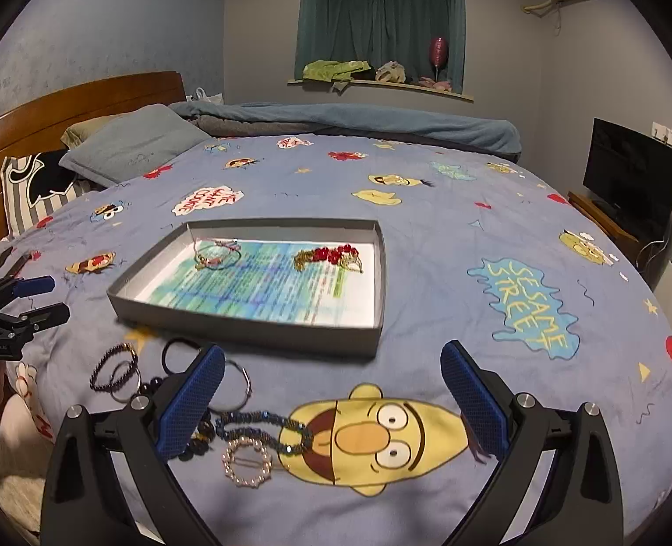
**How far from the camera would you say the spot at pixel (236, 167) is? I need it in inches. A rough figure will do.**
The distance between the camera and the spot at pixel (236, 167) comes out to 29 inches.

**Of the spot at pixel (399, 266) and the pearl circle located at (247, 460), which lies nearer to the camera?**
Comparing the spot at pixel (399, 266) with the pearl circle located at (247, 460), the nearer to the camera is the pearl circle located at (247, 460).

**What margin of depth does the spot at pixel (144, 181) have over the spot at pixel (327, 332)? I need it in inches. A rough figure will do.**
The depth of the spot at pixel (144, 181) minus the depth of the spot at pixel (327, 332) comes out to 18 inches.

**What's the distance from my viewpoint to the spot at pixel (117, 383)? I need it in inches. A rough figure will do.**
The distance between the camera and the spot at pixel (117, 383) comes out to 7 inches.

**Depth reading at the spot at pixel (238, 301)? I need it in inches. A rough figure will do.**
Along the camera's viewing axis, the spot at pixel (238, 301) is 11 inches out.

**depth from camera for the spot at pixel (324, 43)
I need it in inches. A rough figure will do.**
In this image, the depth of the spot at pixel (324, 43) is roughly 75 inches.

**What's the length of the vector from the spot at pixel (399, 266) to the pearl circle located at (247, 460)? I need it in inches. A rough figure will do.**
The real-world distance between the spot at pixel (399, 266) and the pearl circle located at (247, 460) is approximately 10 inches.

